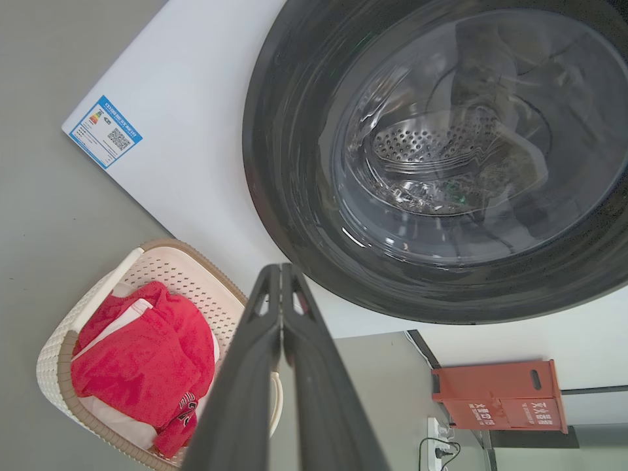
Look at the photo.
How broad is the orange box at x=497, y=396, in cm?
42.6 cm.
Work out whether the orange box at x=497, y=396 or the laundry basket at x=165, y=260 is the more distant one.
The orange box.
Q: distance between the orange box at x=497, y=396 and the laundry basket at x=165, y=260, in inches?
55.2 in.
